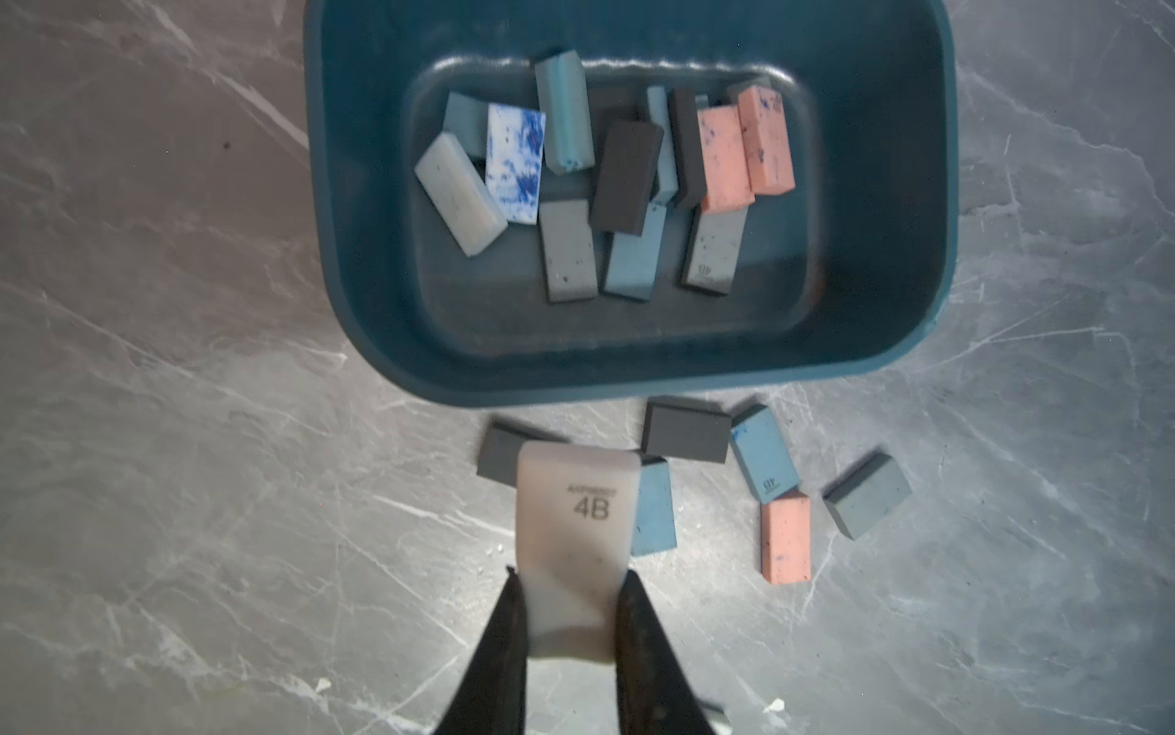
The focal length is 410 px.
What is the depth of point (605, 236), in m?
0.21
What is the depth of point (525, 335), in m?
0.21
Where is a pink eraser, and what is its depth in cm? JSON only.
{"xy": [724, 157], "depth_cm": 19.7}
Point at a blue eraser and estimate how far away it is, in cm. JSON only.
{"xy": [760, 450], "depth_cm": 22.1}
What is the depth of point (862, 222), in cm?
20.5
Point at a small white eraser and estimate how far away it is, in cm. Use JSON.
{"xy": [455, 187], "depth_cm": 18.4}
